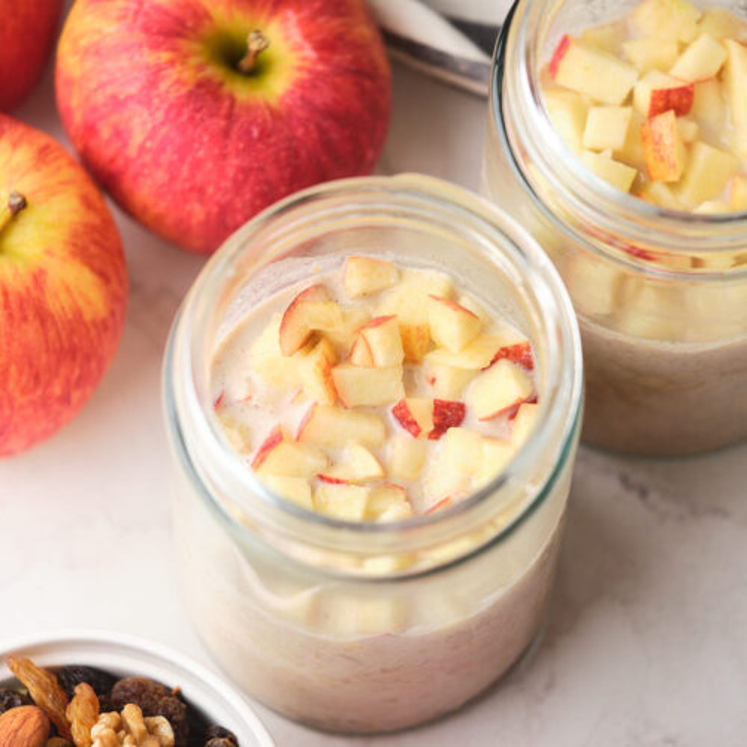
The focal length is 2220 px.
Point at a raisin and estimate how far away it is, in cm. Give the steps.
Pixel: (44, 692)
Endpoints: (17, 656), (70, 737)
Size in pixels = √((70 − 17)² + (737 − 656)²) = 97 px
True size ≈ 2.2 cm
Depth = focal length × true size ÷ size in pixels = 2220 × 2.2 ÷ 97 = 50.4 cm
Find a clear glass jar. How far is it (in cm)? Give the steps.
Pixel: (366, 575)
Endpoints: (348, 728), (398, 177)
Size in pixels = √((398 − 348)² + (728 − 177)²) = 553 px
True size ≈ 12.0 cm
Depth = focal length × true size ÷ size in pixels = 2220 × 12.0 ÷ 553 = 48.2 cm
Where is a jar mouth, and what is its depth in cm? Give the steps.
Pixel: (350, 214)
Endpoints: (168, 429), (565, 295)
Size in pixels = √((565 − 168)² + (429 − 295)²) = 419 px
True size ≈ 8.9 cm
Depth = focal length × true size ÷ size in pixels = 2220 × 8.9 ÷ 419 = 47.2 cm
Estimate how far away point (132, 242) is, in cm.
59.4
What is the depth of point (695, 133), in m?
0.516
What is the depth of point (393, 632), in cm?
47.6
